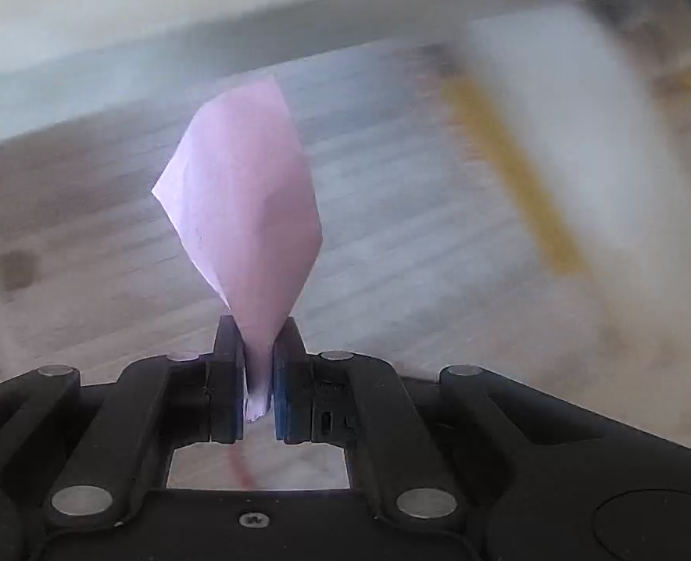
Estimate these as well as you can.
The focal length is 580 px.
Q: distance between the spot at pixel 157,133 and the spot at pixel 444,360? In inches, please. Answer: roughly 7.1 inches
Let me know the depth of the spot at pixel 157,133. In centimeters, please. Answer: roughly 27.3 centimeters
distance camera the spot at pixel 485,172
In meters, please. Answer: roughly 0.327 meters
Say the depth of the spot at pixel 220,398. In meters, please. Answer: roughly 0.102 meters
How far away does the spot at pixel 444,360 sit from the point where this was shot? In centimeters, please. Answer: roughly 28.2 centimeters
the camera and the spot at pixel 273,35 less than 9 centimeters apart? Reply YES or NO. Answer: NO
